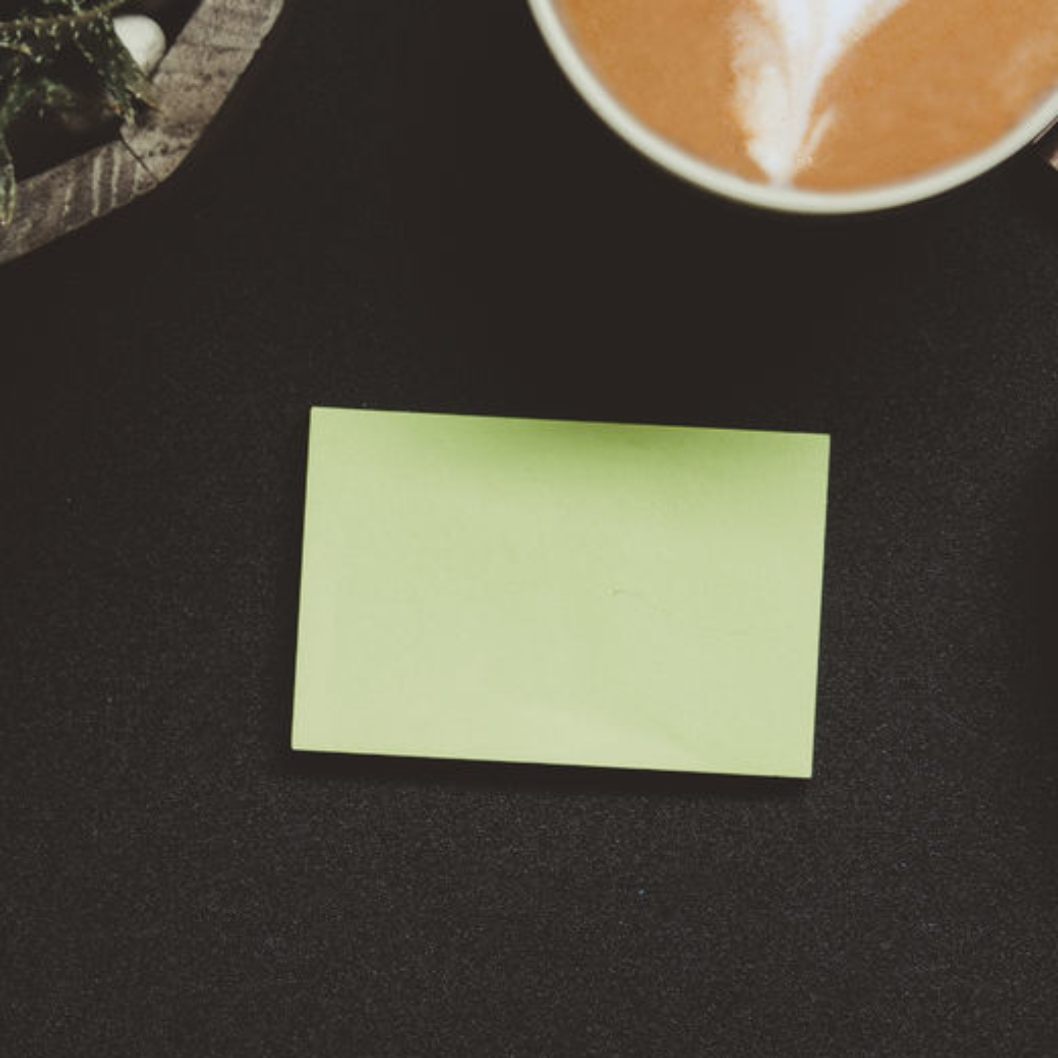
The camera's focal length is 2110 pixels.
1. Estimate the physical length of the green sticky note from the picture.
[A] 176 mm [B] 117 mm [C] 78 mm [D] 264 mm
[C]
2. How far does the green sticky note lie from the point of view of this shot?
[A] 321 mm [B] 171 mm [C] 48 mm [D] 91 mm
[A]
